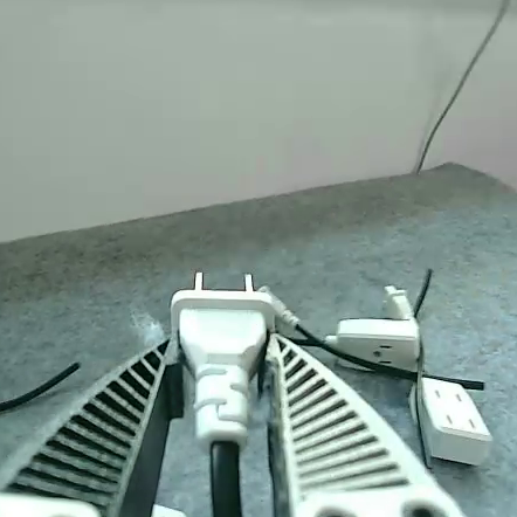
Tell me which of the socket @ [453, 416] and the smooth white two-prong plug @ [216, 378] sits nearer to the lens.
smooth white two-prong plug
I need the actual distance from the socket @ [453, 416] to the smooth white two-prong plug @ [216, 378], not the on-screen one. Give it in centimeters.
21.2
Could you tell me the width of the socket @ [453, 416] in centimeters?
3.1
